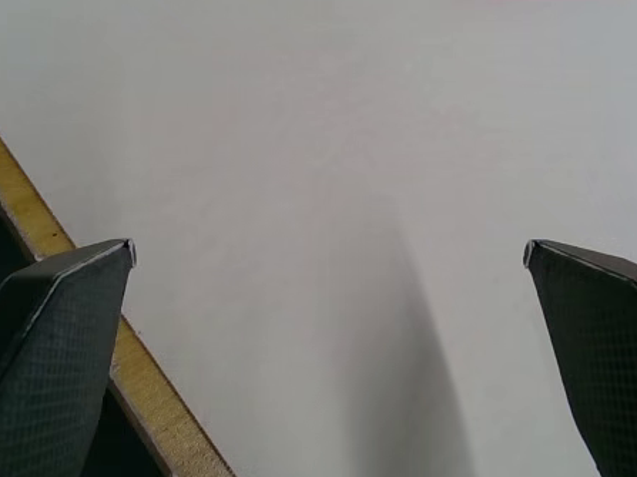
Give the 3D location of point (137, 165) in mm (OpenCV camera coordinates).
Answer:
(-45, -18, 137)

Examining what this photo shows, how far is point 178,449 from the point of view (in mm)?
106

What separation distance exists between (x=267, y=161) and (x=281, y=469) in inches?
2.91

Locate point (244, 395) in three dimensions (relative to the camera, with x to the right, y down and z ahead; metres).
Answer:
(-0.015, 0.031, 0.112)

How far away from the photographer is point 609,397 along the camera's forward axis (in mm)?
77

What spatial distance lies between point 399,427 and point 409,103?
9.5 centimetres

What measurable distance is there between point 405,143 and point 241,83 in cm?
5.0

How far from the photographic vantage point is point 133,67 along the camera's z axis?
154 millimetres

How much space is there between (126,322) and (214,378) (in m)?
0.02

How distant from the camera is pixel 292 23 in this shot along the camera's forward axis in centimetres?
17.5

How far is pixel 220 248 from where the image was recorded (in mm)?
128

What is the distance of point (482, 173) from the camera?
15.5 cm

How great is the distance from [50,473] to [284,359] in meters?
0.06

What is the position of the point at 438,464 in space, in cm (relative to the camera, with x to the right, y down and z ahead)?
(2.3, 4.4, 11.1)

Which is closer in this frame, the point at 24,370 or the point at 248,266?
the point at 24,370

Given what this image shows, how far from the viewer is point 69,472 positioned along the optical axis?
0.07m

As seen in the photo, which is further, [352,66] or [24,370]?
[352,66]

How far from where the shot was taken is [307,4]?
182mm

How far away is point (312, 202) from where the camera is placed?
0.457 feet

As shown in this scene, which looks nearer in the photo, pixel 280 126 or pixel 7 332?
pixel 7 332

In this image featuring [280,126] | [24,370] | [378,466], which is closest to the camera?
[24,370]

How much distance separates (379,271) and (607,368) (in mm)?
61

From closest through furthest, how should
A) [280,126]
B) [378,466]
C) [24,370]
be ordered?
[24,370] < [378,466] < [280,126]
